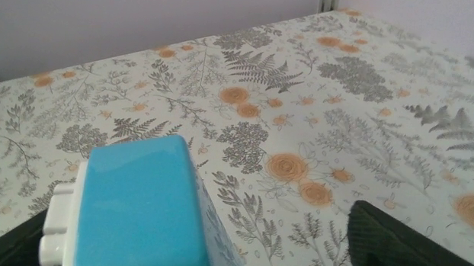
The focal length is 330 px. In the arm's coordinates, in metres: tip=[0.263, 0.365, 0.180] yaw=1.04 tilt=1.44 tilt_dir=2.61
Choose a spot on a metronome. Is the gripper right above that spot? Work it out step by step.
Metronome: pixel (137, 207)
Where the gripper would land: below the picture
Gap right in the picture ≈ -0.014 m
Gap up in the picture ≈ -0.018 m (measured parallel to the ground, though from here the point appears above the landing spot)
Picture right, in the arm's axes = (cos(yaw), sin(yaw)) = (cos(1.04), sin(1.04)) = (0.506, 0.862)
Picture up, in the arm's axes = (-sin(yaw), cos(yaw)) = (-0.862, 0.506)
Move = gap right * picture right + gap up * picture up = -0.014 * (0.506, 0.862) + (-0.018) * (-0.862, 0.506) = (0.008, -0.021) m
Target = tip + move = (0.263, 0.365) + (0.008, -0.021) = (0.271, 0.344) m
Distance to move = sqrt(0.008^2 + (-0.021)^2) = 0.022 m
Lined up (within 0.02 m)? 0.022 >= 0.02, so no
